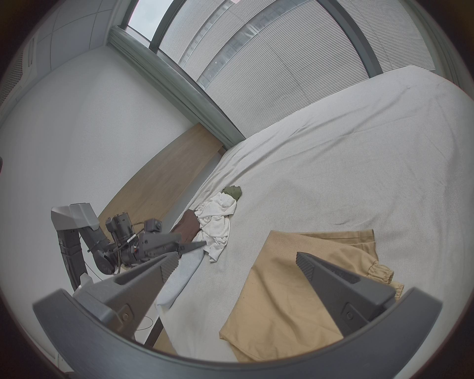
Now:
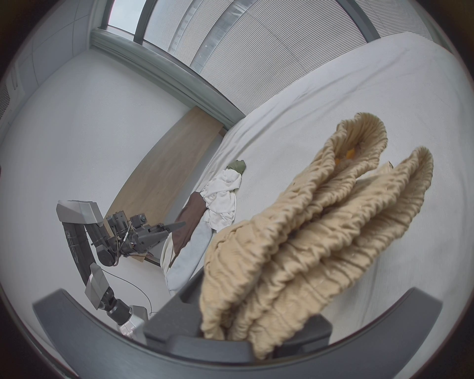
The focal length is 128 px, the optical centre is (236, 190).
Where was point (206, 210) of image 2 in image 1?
[199, 231]
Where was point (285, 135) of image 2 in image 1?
[281, 168]
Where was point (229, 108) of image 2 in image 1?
[230, 129]
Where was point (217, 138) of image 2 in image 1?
[216, 157]
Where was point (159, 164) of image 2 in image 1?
[156, 176]
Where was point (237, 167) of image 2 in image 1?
[233, 193]
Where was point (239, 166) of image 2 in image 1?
[235, 192]
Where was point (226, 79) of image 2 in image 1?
[231, 100]
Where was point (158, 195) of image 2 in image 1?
[152, 207]
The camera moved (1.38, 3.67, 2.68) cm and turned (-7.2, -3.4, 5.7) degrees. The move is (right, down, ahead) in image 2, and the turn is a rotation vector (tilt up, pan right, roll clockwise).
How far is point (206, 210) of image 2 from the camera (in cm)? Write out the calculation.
Match in image 1: (199, 231)
Lens distortion: small
Corrected for the turn = (199, 231) rotated by (7.2, 3.4, -5.7) degrees = (211, 216)
Shift in y = 216 - 210 = 6 px, too small to triangulate
Estimated depth ≈ 51.7 cm
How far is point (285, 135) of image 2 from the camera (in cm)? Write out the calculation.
Match in image 1: (281, 168)
Lens distortion: too large to triangulate
Estimated depth ≈ 40.9 cm
